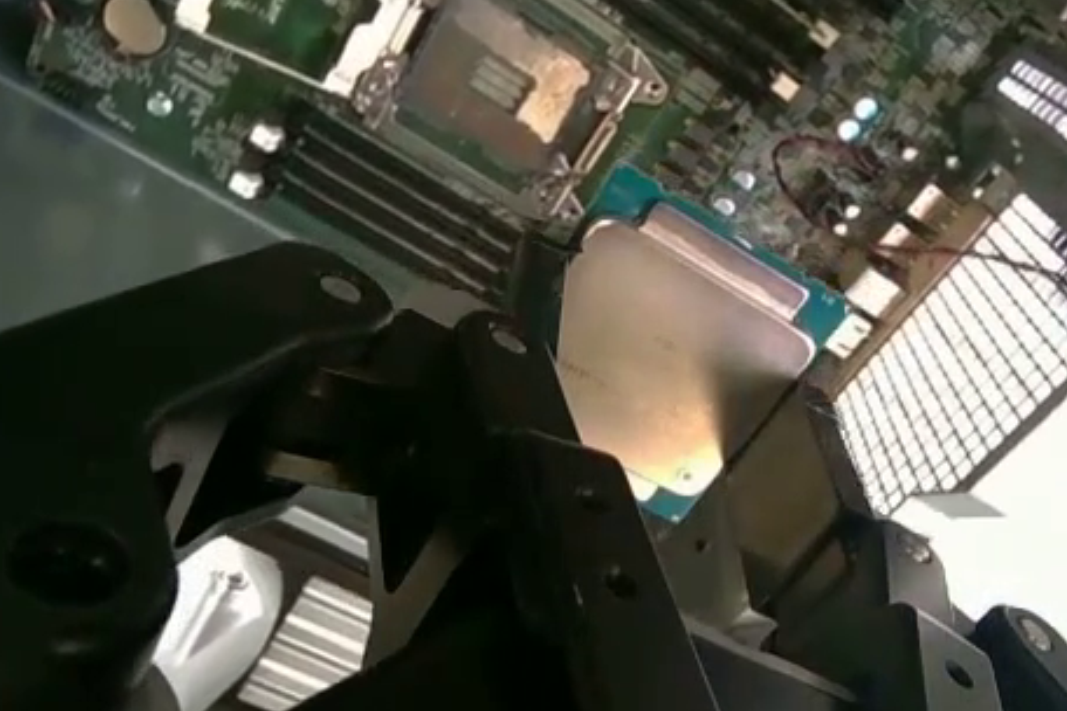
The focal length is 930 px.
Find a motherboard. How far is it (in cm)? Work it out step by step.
Pixel: (408, 33)
Edges: (29, 60), (993, 60)
Span in pixels = 993 - 29 = 964 px
Physical span ≈ 34.1 cm
Distance from the camera = focal length · physical span / span in pixels = 930 · 34.1 / 964 = 32.9 cm
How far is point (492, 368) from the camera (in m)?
0.103
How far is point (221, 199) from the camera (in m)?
0.343
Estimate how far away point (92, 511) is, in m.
0.065
